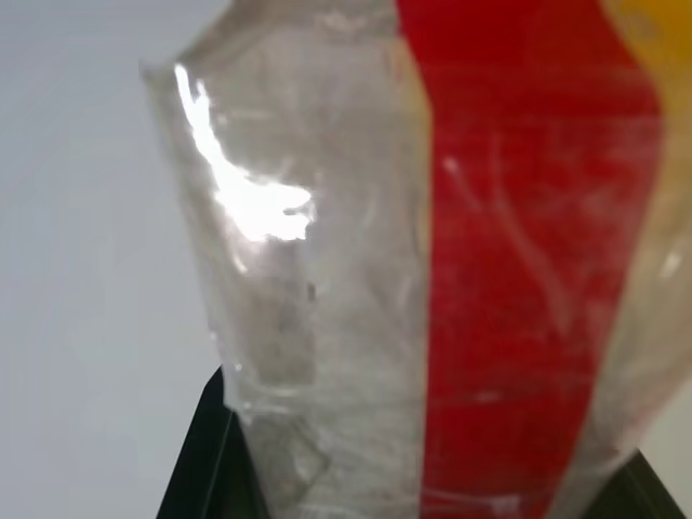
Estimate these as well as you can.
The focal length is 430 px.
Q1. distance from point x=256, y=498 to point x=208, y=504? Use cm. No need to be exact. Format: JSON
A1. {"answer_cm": 1}

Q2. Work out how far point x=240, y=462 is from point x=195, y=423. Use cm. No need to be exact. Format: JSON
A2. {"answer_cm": 1}

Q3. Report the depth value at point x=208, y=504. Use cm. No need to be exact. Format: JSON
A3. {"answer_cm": 6}

